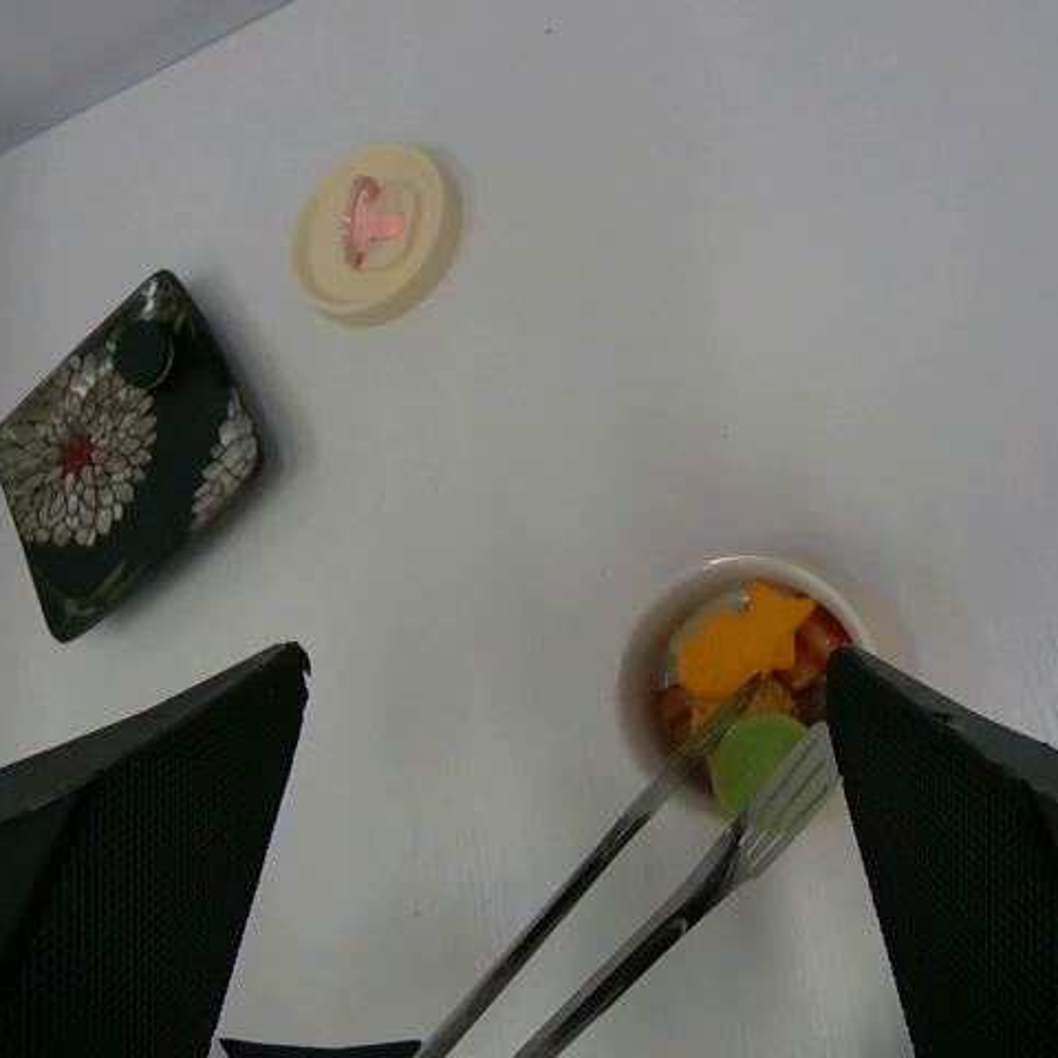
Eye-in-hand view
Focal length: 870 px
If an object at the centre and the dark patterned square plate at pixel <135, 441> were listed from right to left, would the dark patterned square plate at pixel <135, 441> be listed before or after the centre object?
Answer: After.
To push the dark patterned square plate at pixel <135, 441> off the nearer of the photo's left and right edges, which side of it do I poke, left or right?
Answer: Right.
